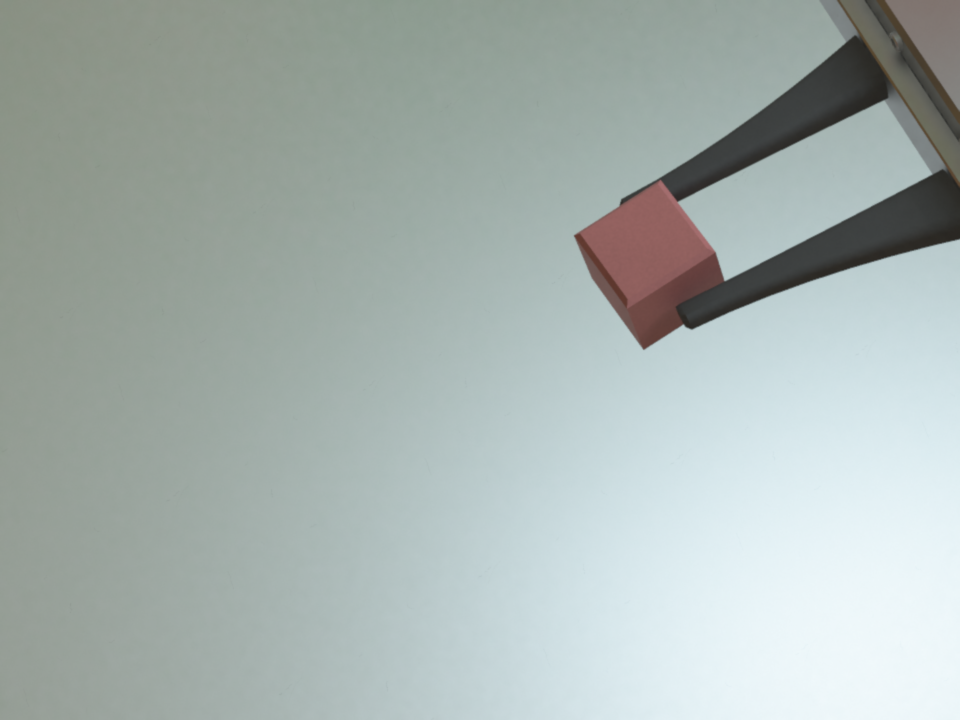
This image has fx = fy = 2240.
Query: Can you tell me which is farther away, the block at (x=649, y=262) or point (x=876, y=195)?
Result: Point (x=876, y=195).
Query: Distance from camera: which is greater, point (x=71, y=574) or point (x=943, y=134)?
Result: Point (x=71, y=574).
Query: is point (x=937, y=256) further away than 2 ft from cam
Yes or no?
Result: Yes.
